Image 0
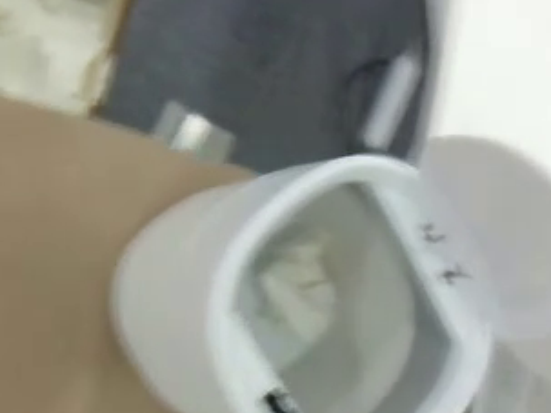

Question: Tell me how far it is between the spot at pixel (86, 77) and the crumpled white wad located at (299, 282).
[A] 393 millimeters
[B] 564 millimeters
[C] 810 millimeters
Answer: [C]

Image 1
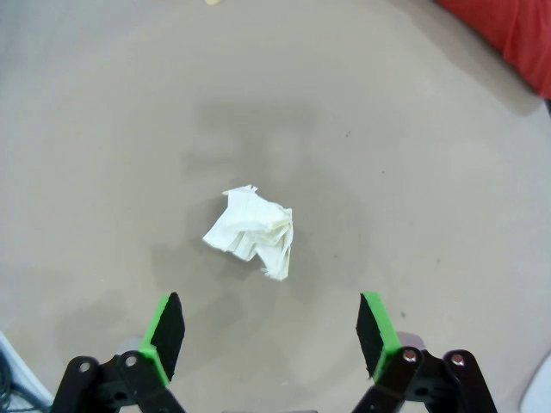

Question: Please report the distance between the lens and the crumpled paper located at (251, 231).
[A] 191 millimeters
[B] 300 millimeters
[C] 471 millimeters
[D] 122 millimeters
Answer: [A]

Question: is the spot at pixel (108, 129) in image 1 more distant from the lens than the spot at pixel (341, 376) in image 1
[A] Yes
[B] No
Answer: [B]

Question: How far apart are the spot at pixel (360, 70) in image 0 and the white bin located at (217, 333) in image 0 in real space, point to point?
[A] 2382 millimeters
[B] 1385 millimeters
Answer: [B]

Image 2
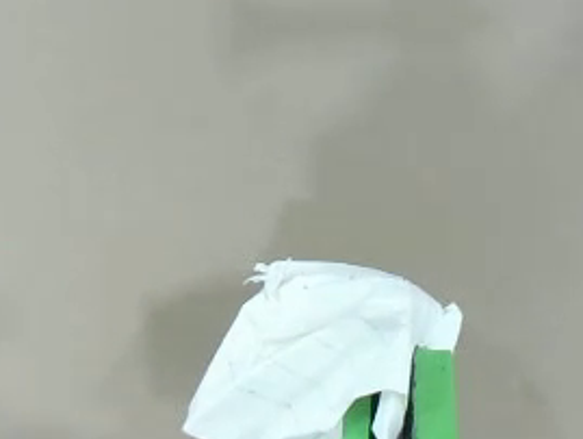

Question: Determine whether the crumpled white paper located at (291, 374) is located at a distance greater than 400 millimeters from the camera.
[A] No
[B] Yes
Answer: [A]

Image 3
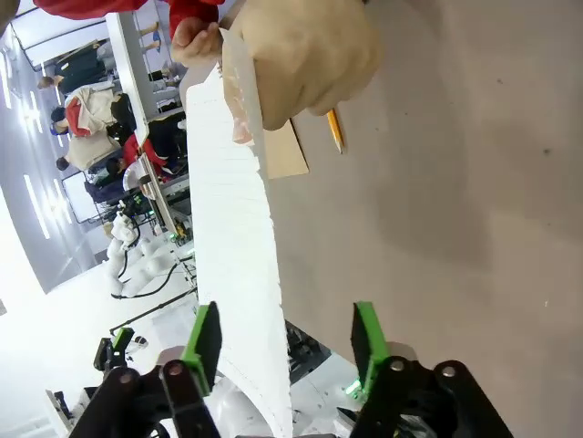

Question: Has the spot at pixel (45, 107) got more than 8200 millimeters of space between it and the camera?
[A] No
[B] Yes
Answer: [A]

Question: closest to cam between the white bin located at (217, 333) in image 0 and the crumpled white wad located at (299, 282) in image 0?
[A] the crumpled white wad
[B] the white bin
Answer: [B]

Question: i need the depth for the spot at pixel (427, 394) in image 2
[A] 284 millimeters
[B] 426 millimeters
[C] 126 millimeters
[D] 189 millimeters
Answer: [C]

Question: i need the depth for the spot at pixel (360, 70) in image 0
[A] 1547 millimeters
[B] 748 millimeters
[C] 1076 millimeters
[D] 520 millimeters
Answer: [A]

